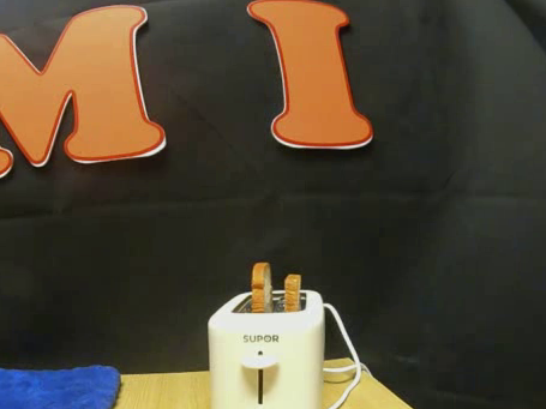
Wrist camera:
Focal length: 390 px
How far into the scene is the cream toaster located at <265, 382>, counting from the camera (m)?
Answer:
0.333 meters.
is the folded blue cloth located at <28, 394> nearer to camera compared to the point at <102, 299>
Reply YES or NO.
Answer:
YES.
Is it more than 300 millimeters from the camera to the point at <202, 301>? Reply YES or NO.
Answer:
YES.
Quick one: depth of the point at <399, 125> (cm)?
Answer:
58.2 centimeters.
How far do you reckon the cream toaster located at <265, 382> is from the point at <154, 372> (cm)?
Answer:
31.2 centimeters.
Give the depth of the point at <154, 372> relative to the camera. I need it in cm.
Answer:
54.9 centimeters.
